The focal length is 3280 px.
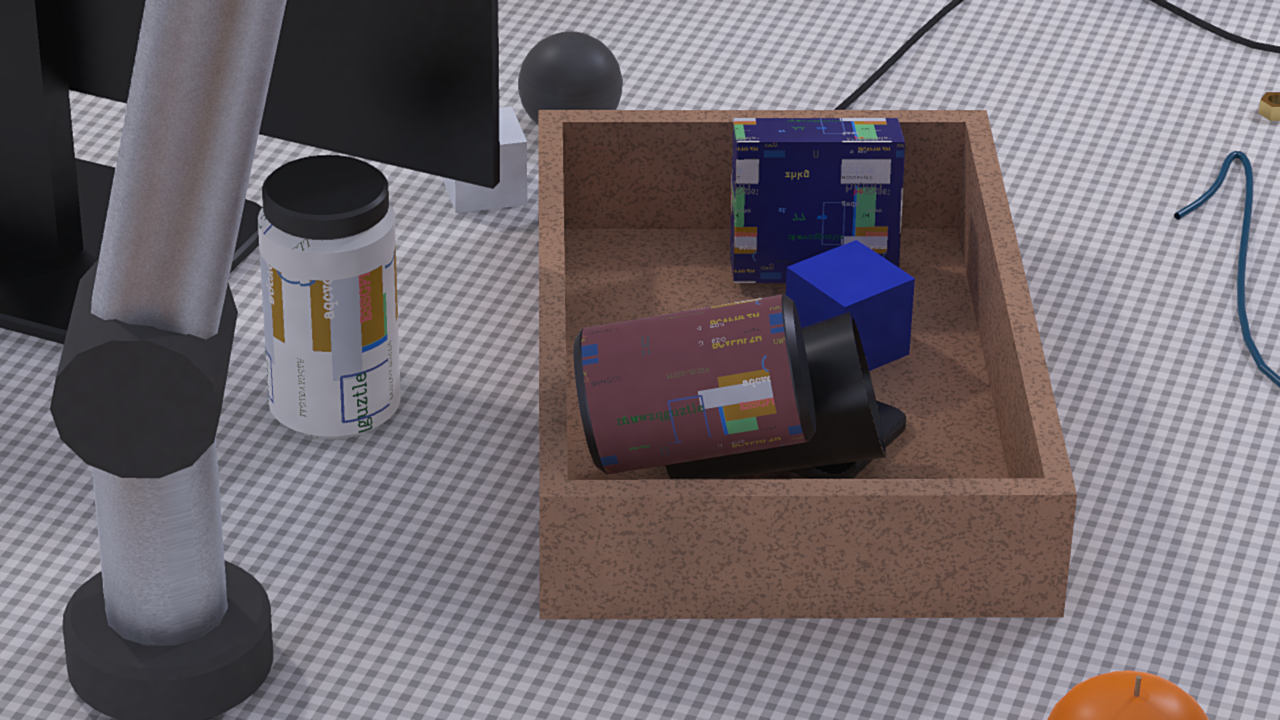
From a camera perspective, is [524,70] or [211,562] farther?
[524,70]

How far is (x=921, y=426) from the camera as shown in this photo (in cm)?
175.8

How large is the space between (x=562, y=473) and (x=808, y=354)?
0.505 ft

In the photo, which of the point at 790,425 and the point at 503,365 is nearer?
the point at 790,425

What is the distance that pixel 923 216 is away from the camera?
1924mm

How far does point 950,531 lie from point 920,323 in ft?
0.882

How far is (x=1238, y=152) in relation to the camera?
78.98 inches

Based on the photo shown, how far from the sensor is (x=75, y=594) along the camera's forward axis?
1.574 metres

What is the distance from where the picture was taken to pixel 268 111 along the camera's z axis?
69.95 inches

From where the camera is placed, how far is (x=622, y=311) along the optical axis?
184.8cm

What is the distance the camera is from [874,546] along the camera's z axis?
159.9 centimetres

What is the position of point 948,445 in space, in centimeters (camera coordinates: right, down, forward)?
(16.4, 4.5, 174.3)

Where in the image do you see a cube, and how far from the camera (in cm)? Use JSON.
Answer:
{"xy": [858, 293], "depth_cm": 177.5}

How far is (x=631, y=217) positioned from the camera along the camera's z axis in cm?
191.9

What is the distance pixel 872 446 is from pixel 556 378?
0.164 meters

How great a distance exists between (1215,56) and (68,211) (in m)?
0.753

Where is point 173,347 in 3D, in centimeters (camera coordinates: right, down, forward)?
(-20.5, -0.5, 143.6)

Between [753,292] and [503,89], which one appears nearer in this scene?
[753,292]
